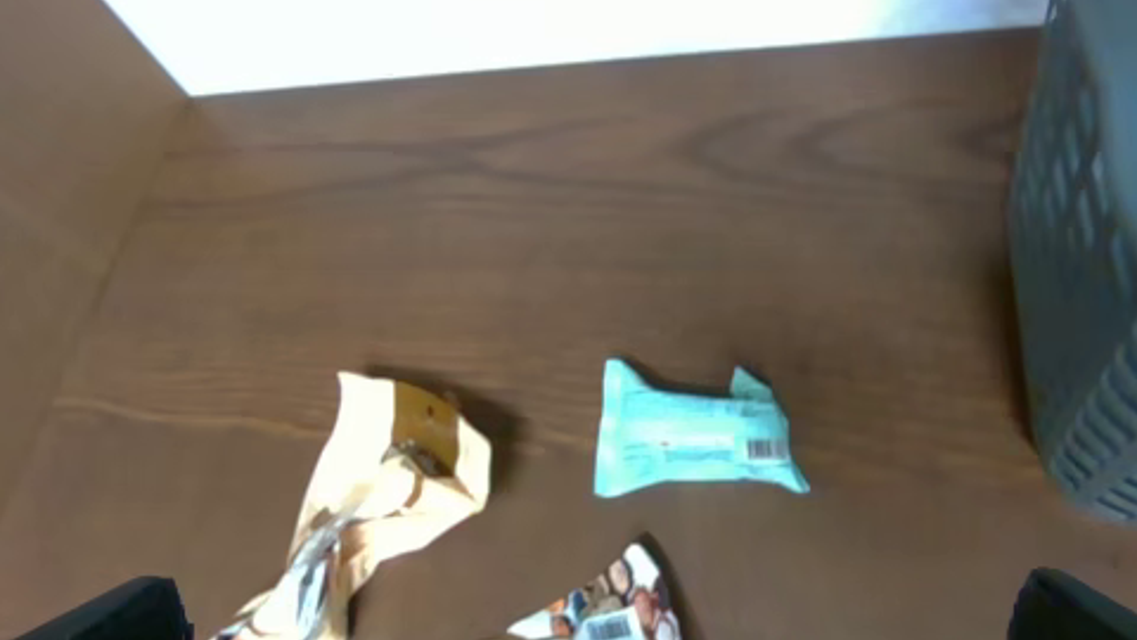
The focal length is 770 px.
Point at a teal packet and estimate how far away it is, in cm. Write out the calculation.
Position in the image: (673, 437)
Endpoints: (600, 427), (787, 427)
Size in the image = 787 - 600 = 187 px
True size ≈ 11.1 cm
Distance from the camera = focal length × true size / size in the image = 770 × 11.1 / 187 = 45.7 cm
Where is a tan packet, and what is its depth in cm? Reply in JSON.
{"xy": [406, 461], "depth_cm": 48.3}
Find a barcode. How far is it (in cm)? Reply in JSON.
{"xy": [763, 449], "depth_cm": 43.9}
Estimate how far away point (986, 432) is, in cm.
44.4
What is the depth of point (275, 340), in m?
0.620
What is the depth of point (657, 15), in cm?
61.5
